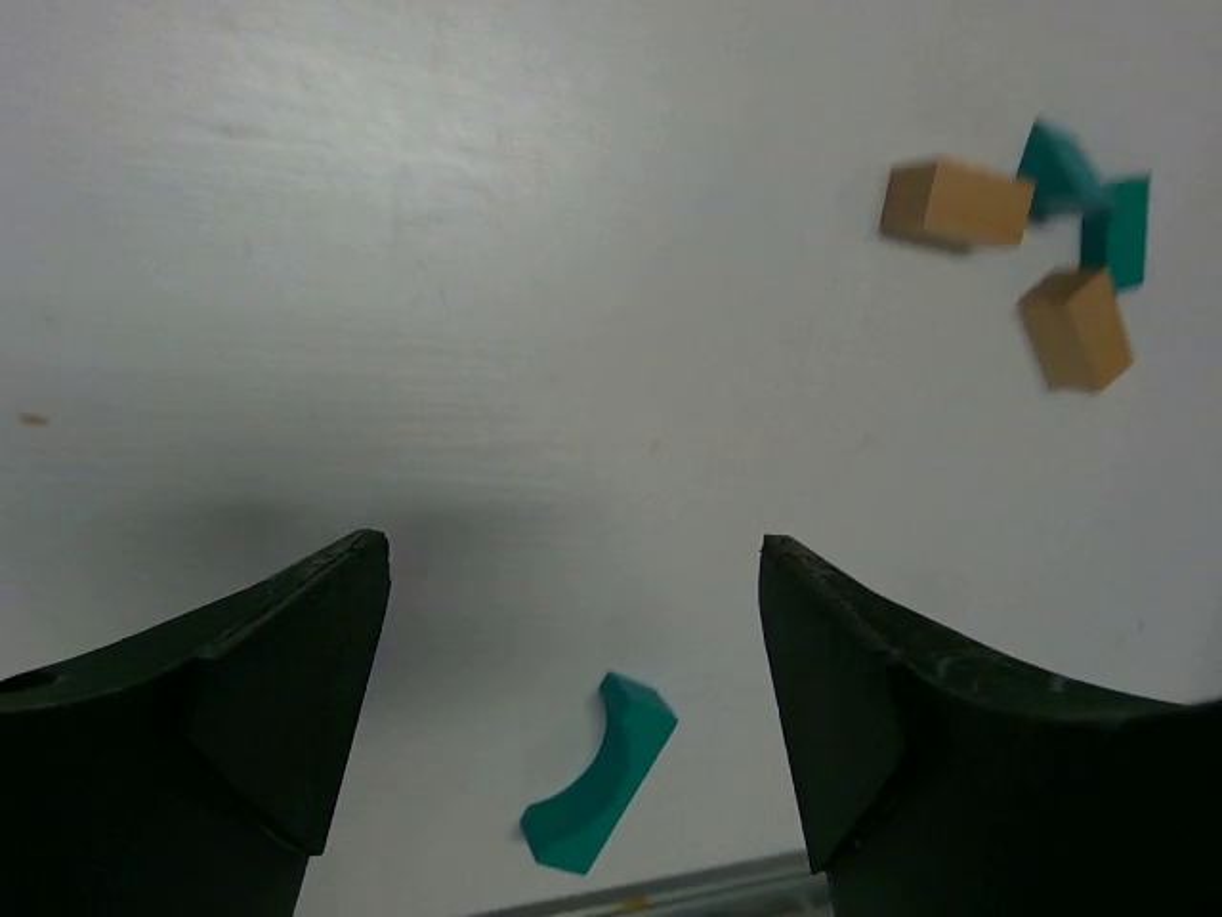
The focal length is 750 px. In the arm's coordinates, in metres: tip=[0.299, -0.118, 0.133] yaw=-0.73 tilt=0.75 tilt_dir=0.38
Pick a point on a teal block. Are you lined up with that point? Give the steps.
Teal block: pixel (566, 830)
Where the gripper would land if lowered straight down: (451, 440)
Gap right in the picture ≈ 0.035 m
Gap up in the picture ≈ -0.156 m
Picture right, in the arm's axes = (cos(yaw), sin(yaw)) = (cos(-0.73), sin(-0.73)) = (0.745, -0.667)
Picture up, in the arm's axes = (-sin(yaw), cos(yaw)) = (0.667, 0.745)
Move = gap right · picture right + gap up · picture up = 0.035 · (0.745, -0.667) + (-0.156) · (0.667, 0.745) = (-0.078, -0.140) m
Goal = tip + move = (0.299, -0.118) + (-0.078, -0.140) = (0.221, -0.258) m
Length of the move = √((-0.078)² + (-0.140)²) = 0.160 m
Lined up (within 0.02 m)? 0.160 ≥ 0.02, so no
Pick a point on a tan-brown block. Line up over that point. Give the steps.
Tan-brown block: pixel (1072, 310)
Where the gripper would land if lowered straight down: (451, 440)
Gap right in the picture ≈ 0.256 m
Gap up in the picture ≈ 0.042 m
Picture right, in the arm's axes = (cos(yaw), sin(yaw)) = (cos(-0.73), sin(-0.73)) = (0.745, -0.667)
Picture up, in the arm's axes = (-sin(yaw), cos(yaw)) = (0.667, 0.745)
Move = gap right · picture right + gap up · picture up = 0.256 · (0.745, -0.667) + 0.042 · (0.667, 0.745) = (0.219, -0.139) m
Goal = tip + move = (0.299, -0.118) + (0.219, -0.139) = (0.518, -0.257) m
Length of the move = √(0.219² + (-0.139)²) = 0.259 m
Lined up before moving (within 0.02 m)? 0.259 ≥ 0.02, so no
